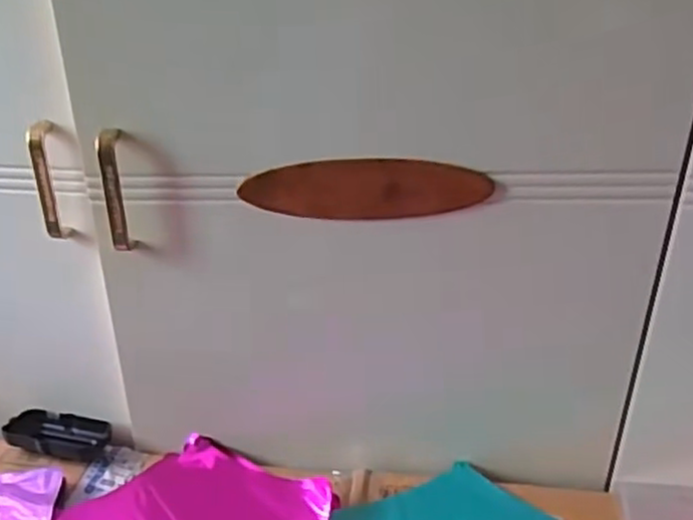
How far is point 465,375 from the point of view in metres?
0.734

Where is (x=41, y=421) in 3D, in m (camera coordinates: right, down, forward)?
(-0.329, 0.174, 0.759)

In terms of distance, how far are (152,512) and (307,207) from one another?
31.0cm

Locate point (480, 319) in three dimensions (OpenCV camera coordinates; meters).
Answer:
(0.128, 0.059, 0.734)

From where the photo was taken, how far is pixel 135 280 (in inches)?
25.86

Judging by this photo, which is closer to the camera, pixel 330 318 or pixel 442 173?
pixel 442 173

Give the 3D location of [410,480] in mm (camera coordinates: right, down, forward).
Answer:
(61, 212, 707)

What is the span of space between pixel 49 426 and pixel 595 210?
585 mm

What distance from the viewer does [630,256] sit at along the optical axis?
2.288ft

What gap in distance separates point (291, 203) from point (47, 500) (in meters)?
0.345

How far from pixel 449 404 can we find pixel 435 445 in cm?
4.3

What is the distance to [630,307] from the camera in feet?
2.291

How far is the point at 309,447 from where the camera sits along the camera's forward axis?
71.4 cm

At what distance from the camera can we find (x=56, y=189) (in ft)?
2.052

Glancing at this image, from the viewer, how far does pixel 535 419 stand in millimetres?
724

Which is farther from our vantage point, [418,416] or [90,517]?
[418,416]

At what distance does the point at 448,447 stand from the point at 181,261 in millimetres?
316

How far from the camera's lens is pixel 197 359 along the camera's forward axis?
0.693 metres

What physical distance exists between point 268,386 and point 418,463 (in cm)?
16.6

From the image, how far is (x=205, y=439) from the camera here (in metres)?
0.723
